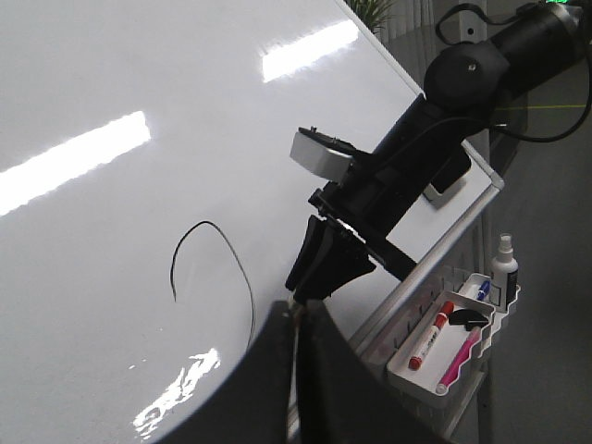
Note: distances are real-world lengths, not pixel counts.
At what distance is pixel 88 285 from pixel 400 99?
20.95 inches

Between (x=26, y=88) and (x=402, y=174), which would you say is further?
(x=26, y=88)

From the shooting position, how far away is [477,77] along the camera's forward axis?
13.88 inches

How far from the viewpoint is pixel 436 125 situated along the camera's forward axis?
36.6 centimetres

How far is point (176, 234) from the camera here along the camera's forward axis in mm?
439

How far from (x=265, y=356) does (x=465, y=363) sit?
61.0 cm

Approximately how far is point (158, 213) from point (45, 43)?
0.209m

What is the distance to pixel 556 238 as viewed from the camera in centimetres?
192.5

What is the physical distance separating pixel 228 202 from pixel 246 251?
0.187 feet

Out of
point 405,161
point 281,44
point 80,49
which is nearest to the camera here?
point 405,161

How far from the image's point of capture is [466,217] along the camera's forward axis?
26.14 inches

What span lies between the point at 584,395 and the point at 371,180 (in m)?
1.366

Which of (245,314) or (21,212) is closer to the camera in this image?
(21,212)

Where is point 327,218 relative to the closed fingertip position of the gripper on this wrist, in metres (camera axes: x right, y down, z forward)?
(0.028, -0.020, 0.276)

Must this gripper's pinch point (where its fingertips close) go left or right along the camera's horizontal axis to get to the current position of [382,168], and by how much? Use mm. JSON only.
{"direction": "right", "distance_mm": 71}

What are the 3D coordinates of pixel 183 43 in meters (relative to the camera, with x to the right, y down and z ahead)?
(-0.137, -0.193, 0.556)

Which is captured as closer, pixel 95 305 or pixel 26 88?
pixel 95 305

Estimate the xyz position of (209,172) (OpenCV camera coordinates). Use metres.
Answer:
(-0.093, -0.033, 0.489)

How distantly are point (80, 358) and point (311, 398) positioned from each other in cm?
33.0

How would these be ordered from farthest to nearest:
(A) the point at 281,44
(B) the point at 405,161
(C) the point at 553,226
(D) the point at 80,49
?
(C) the point at 553,226 > (A) the point at 281,44 > (D) the point at 80,49 > (B) the point at 405,161

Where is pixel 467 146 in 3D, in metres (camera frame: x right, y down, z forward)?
(0.281, -0.093, 0.752)

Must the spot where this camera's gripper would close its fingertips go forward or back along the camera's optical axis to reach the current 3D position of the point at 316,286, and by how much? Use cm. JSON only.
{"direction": "forward", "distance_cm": 27.8}

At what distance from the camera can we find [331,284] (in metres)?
0.396

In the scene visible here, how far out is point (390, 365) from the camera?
619 millimetres

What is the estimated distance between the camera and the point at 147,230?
1.402 ft

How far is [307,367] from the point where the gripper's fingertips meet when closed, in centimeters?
2.5

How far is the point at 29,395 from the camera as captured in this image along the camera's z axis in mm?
330
